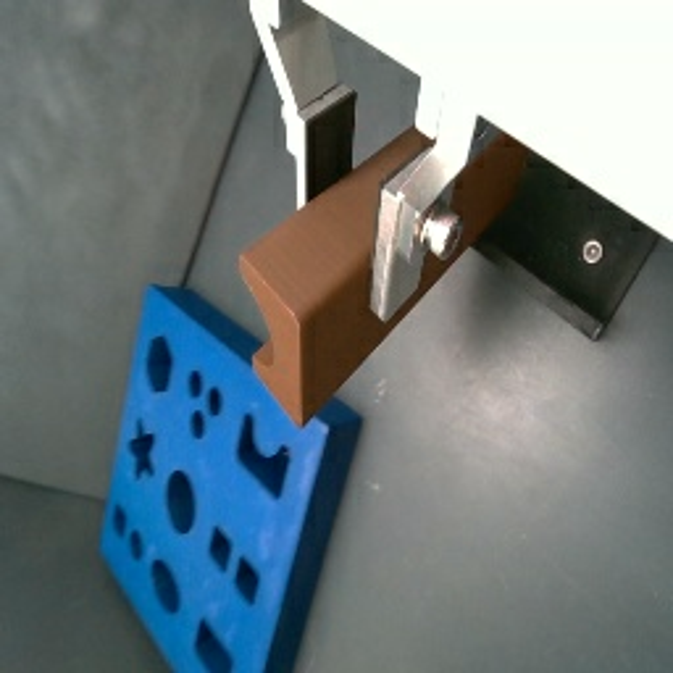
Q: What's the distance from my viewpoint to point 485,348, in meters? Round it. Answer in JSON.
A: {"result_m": 0.27}
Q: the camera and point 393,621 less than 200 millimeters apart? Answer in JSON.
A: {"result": false}
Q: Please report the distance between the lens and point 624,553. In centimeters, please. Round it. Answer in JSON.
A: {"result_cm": 23}
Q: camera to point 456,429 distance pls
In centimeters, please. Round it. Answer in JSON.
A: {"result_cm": 28}
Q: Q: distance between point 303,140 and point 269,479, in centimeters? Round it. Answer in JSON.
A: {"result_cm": 23}
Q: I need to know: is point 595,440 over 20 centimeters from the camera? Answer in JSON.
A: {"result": true}
